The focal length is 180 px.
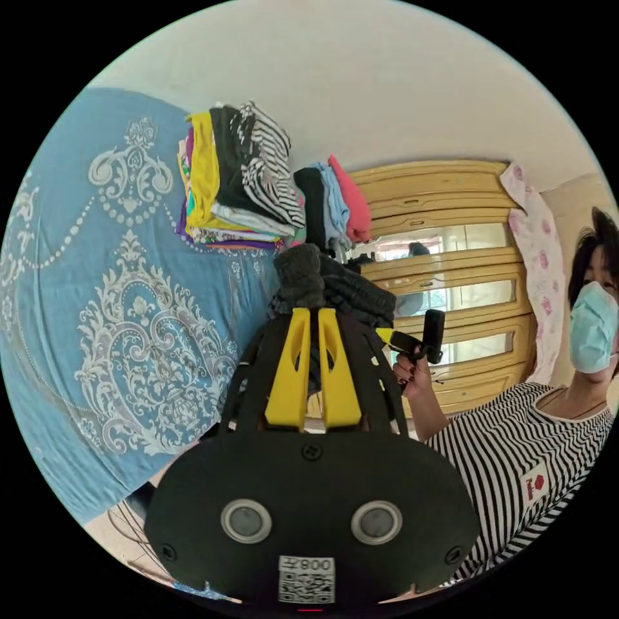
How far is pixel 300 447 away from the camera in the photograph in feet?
0.16

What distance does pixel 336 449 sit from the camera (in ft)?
0.16

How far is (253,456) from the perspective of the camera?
0.05 metres

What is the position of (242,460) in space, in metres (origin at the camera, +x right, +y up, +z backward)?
(-0.023, -0.046, -0.044)

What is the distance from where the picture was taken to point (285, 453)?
0.05m

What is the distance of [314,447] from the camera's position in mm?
49

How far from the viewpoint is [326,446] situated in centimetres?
4.9

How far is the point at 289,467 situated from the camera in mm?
43

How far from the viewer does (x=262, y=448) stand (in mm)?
48

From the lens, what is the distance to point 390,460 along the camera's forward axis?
0.04 m
